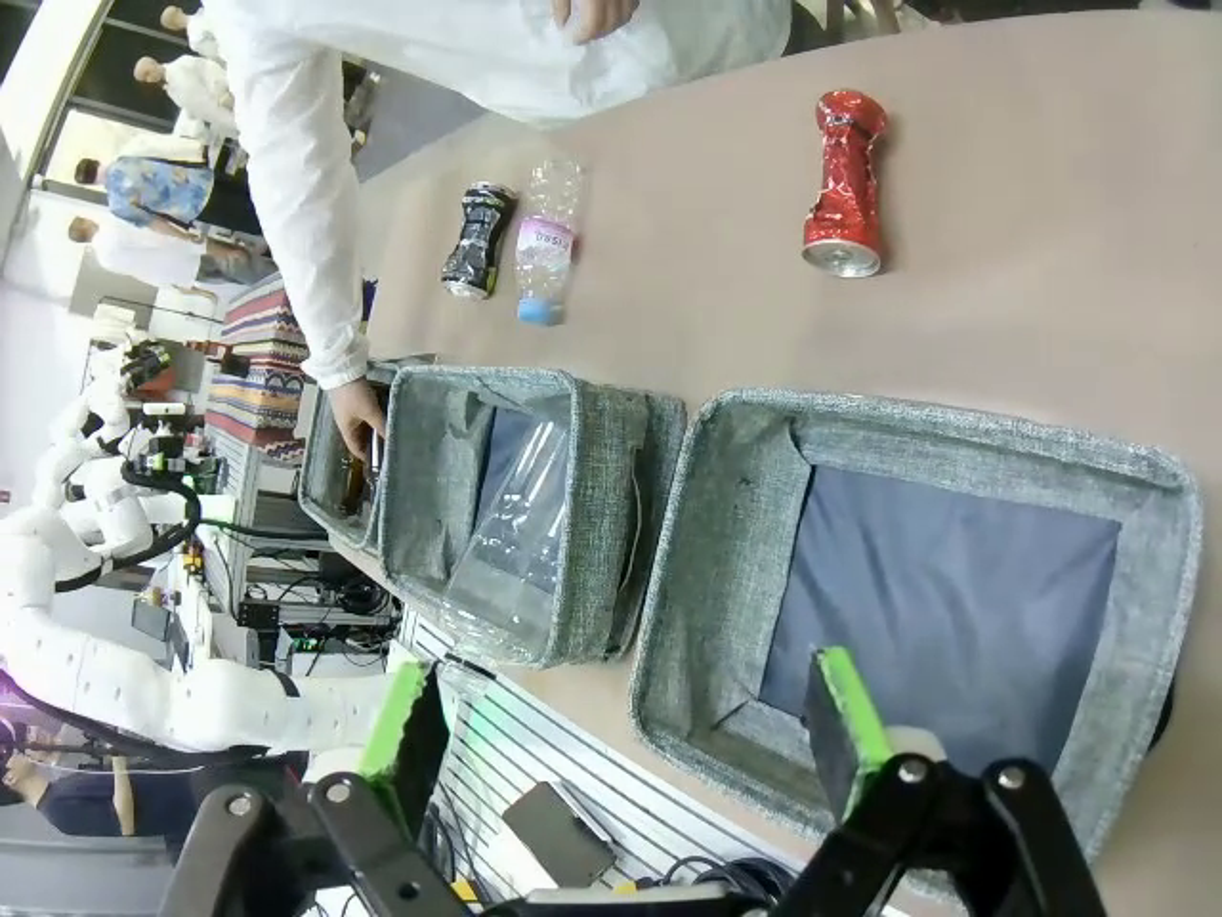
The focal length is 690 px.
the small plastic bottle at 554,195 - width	0.055 meters
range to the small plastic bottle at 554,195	0.677 meters
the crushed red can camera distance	0.397 meters
